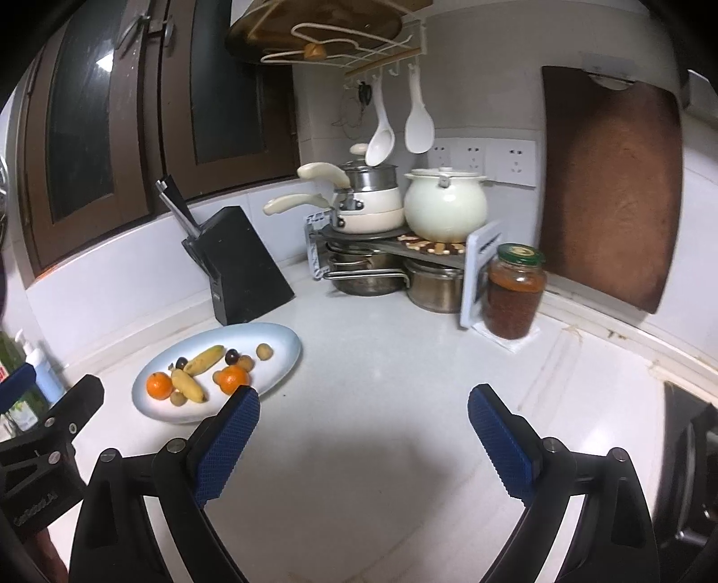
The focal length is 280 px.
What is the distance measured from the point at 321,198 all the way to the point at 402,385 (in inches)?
14.57

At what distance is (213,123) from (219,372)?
0.56m

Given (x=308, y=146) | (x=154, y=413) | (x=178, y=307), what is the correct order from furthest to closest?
(x=308, y=146) → (x=178, y=307) → (x=154, y=413)

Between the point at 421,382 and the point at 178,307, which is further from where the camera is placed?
the point at 178,307

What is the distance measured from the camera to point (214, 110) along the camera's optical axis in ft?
1.50

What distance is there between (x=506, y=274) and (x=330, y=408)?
0.32m

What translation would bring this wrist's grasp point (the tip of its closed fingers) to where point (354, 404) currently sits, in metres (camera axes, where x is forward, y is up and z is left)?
(0.213, -0.087, 0.012)

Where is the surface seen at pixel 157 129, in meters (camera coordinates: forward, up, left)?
(0.386, 0.395, 0.454)

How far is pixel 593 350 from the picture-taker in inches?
14.26

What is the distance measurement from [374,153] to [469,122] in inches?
8.34

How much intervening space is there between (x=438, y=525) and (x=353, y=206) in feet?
1.73

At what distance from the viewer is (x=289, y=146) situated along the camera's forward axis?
2.049 ft

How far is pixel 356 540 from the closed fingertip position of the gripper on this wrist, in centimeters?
18.4

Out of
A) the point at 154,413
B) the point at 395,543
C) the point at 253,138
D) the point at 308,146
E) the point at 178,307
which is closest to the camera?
the point at 395,543

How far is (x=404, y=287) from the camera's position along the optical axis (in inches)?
24.35

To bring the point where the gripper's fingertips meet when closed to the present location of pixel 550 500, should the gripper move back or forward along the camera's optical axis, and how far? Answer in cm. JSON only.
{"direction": "back", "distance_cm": 8.5}

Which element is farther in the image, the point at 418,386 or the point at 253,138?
the point at 253,138

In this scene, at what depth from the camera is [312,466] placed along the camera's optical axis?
10.31 inches

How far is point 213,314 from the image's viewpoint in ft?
1.87

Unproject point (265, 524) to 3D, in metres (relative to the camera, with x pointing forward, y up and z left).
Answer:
(0.197, -0.212, 0.095)

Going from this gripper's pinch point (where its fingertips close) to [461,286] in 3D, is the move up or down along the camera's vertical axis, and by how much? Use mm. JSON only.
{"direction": "up", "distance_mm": 76}

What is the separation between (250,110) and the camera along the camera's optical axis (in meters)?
0.52

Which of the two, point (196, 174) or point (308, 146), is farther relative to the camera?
point (308, 146)

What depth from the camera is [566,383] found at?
0.32m

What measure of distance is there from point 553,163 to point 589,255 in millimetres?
168

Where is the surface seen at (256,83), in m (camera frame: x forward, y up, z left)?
(0.489, 0.571, 0.270)

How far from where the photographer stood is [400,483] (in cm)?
23.9
